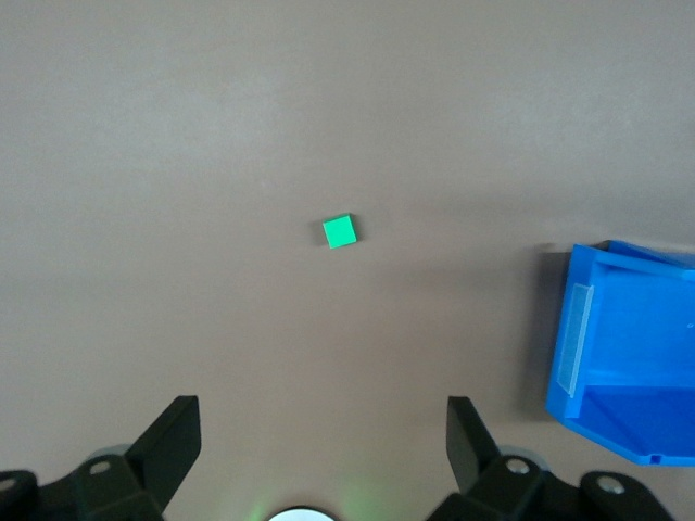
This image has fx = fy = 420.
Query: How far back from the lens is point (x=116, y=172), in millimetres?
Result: ~556 mm
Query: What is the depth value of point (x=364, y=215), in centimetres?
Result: ~57 cm
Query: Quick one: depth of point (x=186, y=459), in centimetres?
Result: ~14 cm
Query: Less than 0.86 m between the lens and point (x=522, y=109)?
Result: yes
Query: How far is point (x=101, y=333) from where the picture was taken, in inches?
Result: ~24 in
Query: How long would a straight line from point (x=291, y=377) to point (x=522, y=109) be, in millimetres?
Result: ~486 mm
